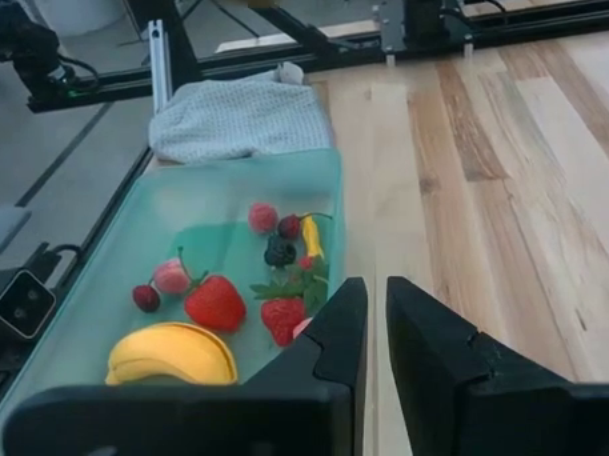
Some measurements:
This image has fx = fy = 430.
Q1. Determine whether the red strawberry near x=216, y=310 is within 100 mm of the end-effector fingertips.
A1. No

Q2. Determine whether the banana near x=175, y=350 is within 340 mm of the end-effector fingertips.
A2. Yes

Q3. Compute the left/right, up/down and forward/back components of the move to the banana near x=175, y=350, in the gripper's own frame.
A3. Left 118 mm / down 130 mm / forward 145 mm

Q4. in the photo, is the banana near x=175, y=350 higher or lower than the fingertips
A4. Lower

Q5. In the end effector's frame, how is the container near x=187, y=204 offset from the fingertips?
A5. Left 153 mm / down 79 mm / forward 298 mm

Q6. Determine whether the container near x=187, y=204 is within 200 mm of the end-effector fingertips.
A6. No

